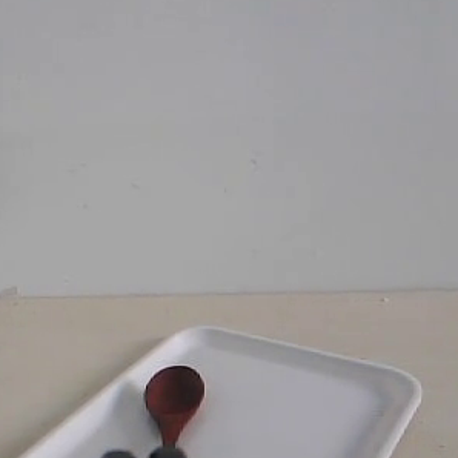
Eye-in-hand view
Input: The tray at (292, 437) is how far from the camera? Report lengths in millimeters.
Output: 495 mm or so.
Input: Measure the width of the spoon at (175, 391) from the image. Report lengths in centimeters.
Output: 3.9 cm wide.
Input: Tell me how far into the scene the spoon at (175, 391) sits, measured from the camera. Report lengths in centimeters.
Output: Its depth is about 52.7 cm.
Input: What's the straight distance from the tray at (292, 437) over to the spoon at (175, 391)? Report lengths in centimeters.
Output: About 8.6 cm.
